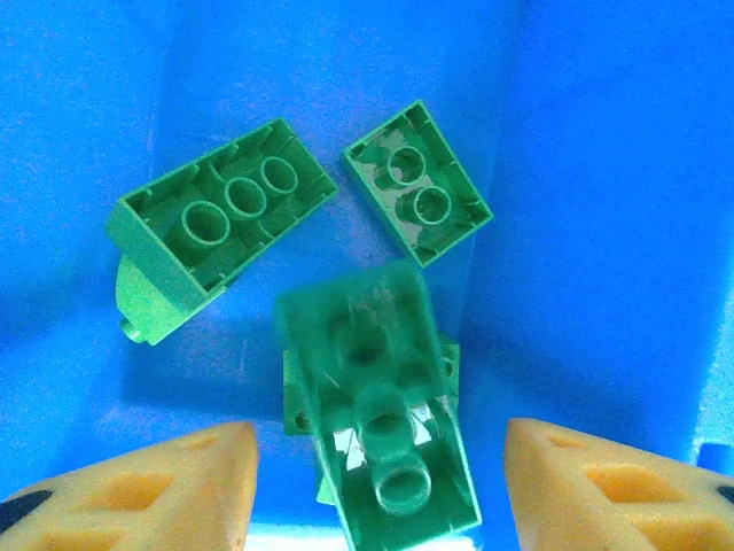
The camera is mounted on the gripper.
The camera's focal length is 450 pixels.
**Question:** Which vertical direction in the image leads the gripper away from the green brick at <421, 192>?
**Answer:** Down.

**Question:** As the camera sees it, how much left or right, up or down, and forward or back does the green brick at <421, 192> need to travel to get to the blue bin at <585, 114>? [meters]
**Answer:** Right: 0.042 metres, up: 0.016 metres and back: 0.032 metres.

